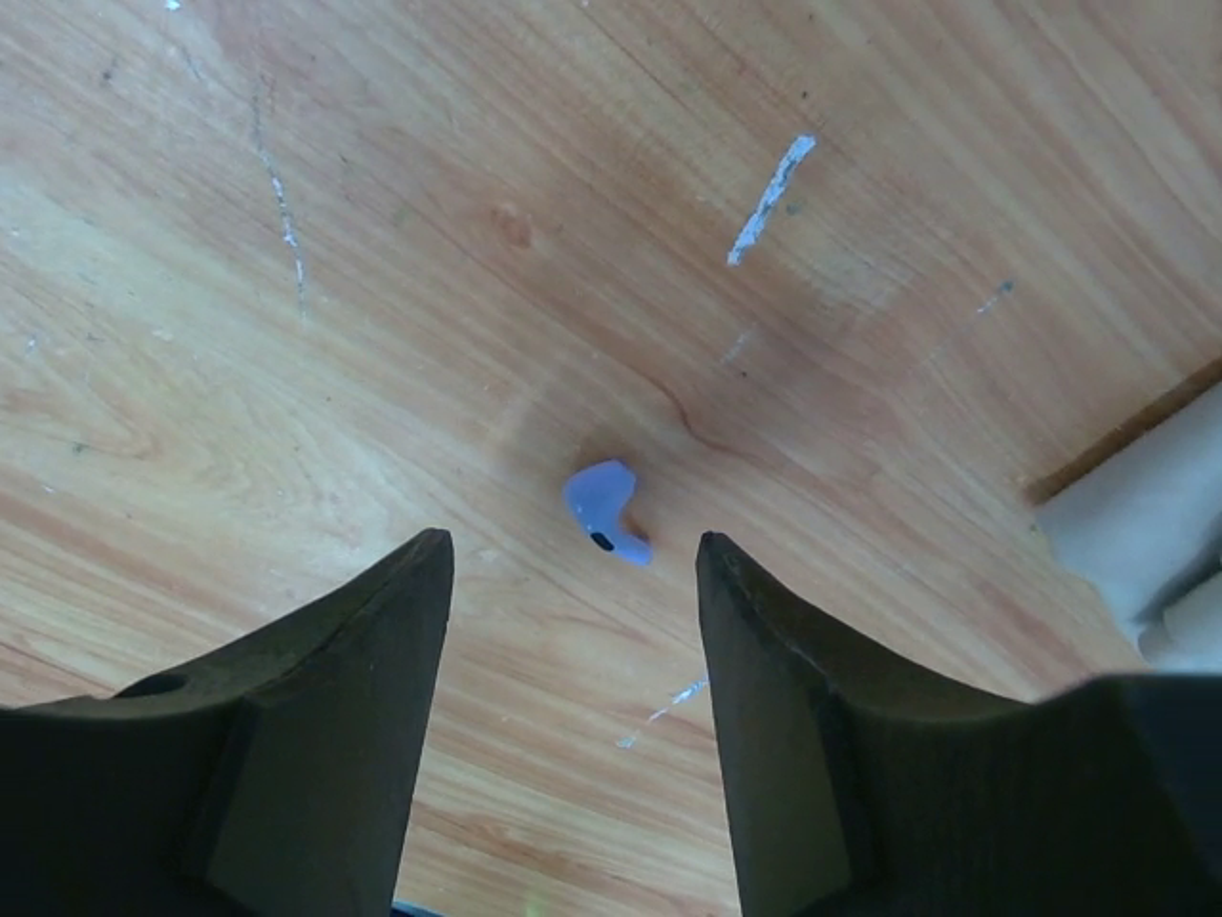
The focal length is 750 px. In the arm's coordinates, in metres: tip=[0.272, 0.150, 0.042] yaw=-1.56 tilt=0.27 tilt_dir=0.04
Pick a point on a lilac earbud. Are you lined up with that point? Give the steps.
Lilac earbud: pixel (596, 491)
Spot straight below the gripper: (577, 489)
Error right in the image ≈ 0.005 m
Error up in the image ≈ 0.000 m
Image right, in the arm's axes = (cos(yaw), sin(yaw)) = (cos(-1.56), sin(-1.56)) = (0.011, -1.000)
Image up, in the arm's axes = (-sin(yaw), cos(yaw)) = (1.000, 0.011)
Move = error right * image right + error up * image up = 0.005 * (0.011, -1.000) + 0.000 * (1.000, 0.011) = (0.000, -0.005) m
Target = tip + move = (0.272, 0.150) + (0.000, -0.005) = (0.272, 0.145) m
Length of the move = sqrt(0.000^2 + (-0.005)^2) = 0.005 m
Lined up (within 0.02 m)? 0.005 < 0.02, so yes
